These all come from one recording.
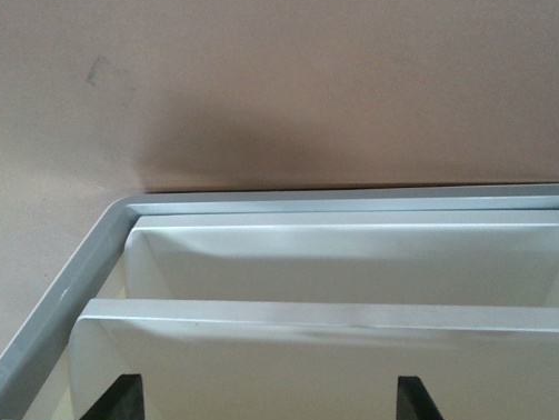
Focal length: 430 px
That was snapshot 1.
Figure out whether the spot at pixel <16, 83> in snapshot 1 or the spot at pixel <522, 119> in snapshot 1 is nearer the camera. spot at pixel <522, 119> in snapshot 1
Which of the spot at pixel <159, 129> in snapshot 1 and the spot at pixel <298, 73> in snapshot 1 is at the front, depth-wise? spot at pixel <298, 73> in snapshot 1
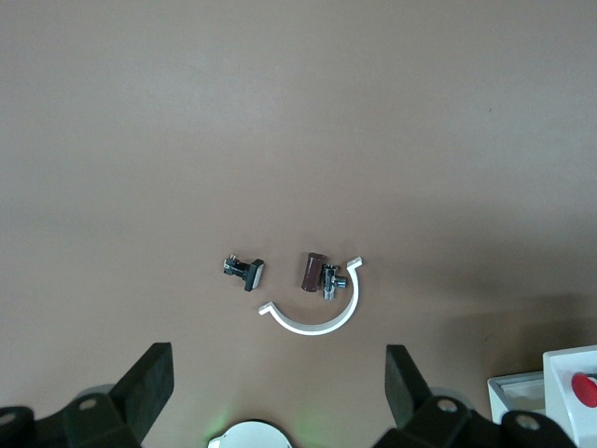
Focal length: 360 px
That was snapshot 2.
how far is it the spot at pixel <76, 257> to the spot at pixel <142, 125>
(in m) 0.270
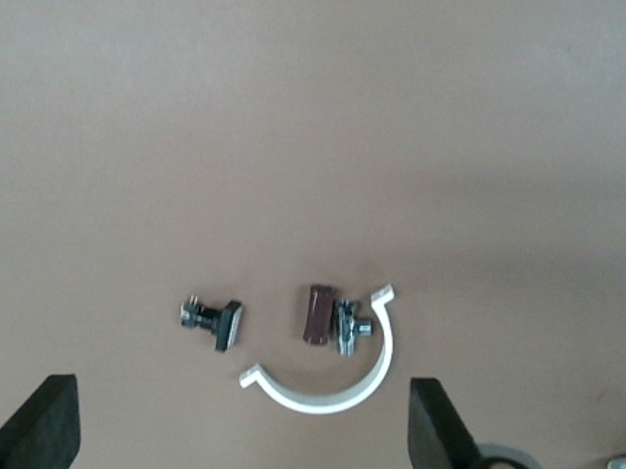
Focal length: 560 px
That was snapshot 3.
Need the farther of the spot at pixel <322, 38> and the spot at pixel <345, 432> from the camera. spot at pixel <345, 432>
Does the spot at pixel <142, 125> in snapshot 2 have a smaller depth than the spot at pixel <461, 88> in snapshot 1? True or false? False
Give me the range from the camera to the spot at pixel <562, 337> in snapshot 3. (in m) 0.642
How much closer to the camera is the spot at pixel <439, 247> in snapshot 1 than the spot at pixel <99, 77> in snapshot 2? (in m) 0.332
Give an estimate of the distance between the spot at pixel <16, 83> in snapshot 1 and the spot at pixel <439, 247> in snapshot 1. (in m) 0.253
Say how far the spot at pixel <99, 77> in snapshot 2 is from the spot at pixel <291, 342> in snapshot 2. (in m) 0.547
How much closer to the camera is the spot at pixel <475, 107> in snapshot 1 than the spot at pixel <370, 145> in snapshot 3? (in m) 0.379
